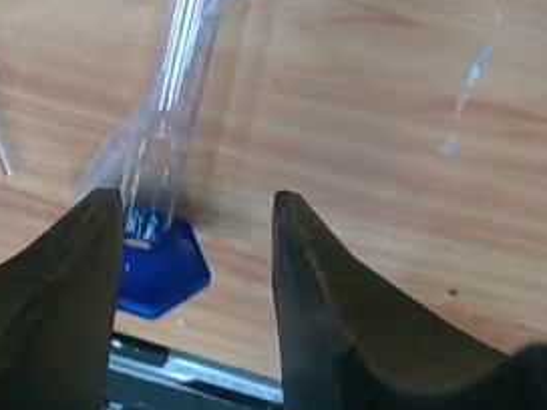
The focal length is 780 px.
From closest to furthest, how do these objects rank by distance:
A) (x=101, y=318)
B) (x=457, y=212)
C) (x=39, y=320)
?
(x=39, y=320) → (x=101, y=318) → (x=457, y=212)

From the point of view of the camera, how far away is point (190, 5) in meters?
0.250

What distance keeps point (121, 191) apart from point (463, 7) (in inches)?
5.79

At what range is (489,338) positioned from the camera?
0.326 meters

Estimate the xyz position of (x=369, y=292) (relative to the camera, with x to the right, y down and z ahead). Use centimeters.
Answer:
(1.1, 1.0, 9.6)

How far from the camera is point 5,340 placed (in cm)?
7.8

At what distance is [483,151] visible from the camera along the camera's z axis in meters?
0.268

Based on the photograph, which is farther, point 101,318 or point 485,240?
point 485,240

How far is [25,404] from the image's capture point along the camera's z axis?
3.14 inches

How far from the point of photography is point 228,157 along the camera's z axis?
0.946 ft

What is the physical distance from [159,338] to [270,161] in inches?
4.62

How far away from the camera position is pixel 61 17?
0.261 m

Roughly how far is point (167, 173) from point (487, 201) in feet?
0.384

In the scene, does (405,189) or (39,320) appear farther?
(405,189)

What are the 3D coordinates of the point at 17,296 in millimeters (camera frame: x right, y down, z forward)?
(-30, 11, 92)

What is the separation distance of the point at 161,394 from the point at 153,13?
0.671 feet

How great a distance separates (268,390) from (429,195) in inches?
5.45

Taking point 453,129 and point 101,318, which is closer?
point 101,318

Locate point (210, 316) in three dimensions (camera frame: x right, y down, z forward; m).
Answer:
(-0.028, 0.047, 0.346)

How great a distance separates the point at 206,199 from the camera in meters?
0.303

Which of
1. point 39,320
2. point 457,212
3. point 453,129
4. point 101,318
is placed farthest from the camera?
point 457,212

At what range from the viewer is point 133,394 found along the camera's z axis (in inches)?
15.36

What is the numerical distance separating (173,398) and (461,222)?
175 millimetres
